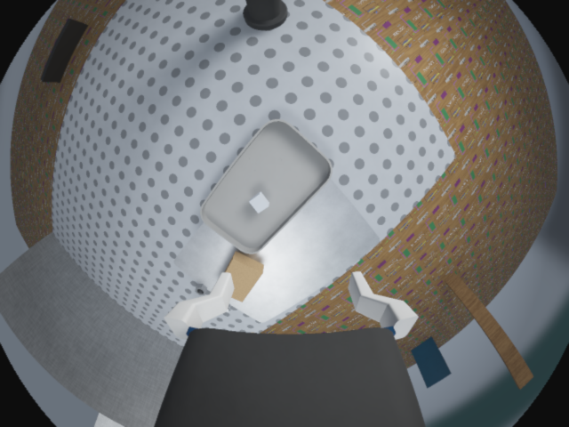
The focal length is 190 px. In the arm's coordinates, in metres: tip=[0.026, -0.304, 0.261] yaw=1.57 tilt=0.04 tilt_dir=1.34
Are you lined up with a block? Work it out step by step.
Block: at (259, 202)
Where the gripper would land: (285, 183)
Error right in the image ≈ -0.054 m
Error up in the image ≈ -0.032 m
Image right, in the arm's axes = (cos(yaw), sin(yaw)) = (cos(1.57), sin(1.57)) = (0.001, 1.000)
Image up, in the arm's axes = (-sin(yaw), cos(yaw)) = (-1.000, 0.001)
Move = error right × image right + error up × image up = -0.054 × (0.001, 1.000) + (-0.032) × (-1.000, 0.001) = (0.032, -0.054) m
New position = tip + move = (0.026, -0.304) + (0.032, -0.054) = (0.058, -0.358) m
Distance to move = √(0.032² + (-0.054)²) = 0.063 m
Lined up (within 0.02 m)? 0.063 ≥ 0.02, so no
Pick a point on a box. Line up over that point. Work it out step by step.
Box: at (244, 275)
Where the gripper would land: (285, 183)
Error right in the image ≈ -0.105 m
Error up in the image ≈ -0.211 m
Image right, in the arm's axes = (cos(yaw), sin(yaw)) = (cos(1.57), sin(1.57)) = (0.001, 1.000)
Image up, in the arm's axes = (-sin(yaw), cos(yaw)) = (-1.000, 0.001)
Move = error right × image right + error up × image up = -0.105 × (0.001, 1.000) + (-0.211) × (-1.000, 0.001) = (0.211, -0.105) m
New position = tip + move = (0.026, -0.304) + (0.211, -0.105) = (0.237, -0.409) m
Distance to move = √(0.211² + (-0.105)²) = 0.236 m
Lined up already (within 0.02 m)? 0.236 ≥ 0.02, so no
